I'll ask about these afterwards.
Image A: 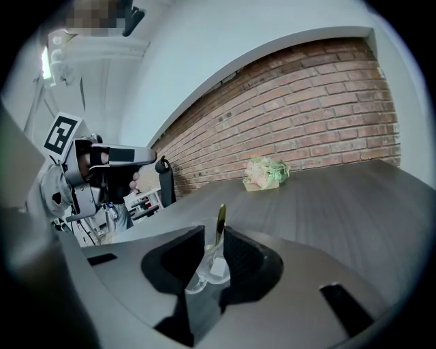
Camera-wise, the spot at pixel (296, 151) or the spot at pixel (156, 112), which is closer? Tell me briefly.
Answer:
The spot at pixel (296, 151), I think.
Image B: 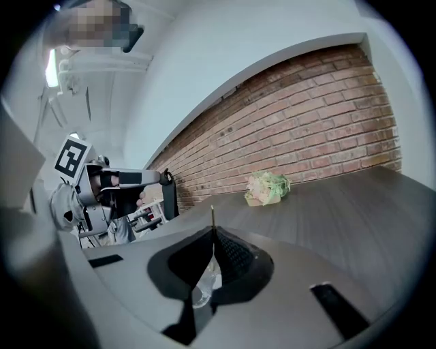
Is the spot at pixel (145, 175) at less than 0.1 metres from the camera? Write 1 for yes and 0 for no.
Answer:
0
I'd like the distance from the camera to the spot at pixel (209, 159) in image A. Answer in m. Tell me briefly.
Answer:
Approximately 0.845 metres.
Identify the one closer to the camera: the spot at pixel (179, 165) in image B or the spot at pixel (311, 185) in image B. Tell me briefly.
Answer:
The spot at pixel (311, 185) in image B is closer to the camera.
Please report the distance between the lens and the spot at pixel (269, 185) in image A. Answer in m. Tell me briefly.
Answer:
Close to 0.407 metres.
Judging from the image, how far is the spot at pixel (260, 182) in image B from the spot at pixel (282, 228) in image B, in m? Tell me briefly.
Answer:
Roughly 0.225 metres.
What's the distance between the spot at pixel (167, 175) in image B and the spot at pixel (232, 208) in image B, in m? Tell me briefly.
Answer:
~0.850 metres
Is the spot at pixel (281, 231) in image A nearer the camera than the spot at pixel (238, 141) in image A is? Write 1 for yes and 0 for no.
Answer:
1
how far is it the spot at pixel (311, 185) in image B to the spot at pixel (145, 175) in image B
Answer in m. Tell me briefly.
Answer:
I get 0.636 metres.
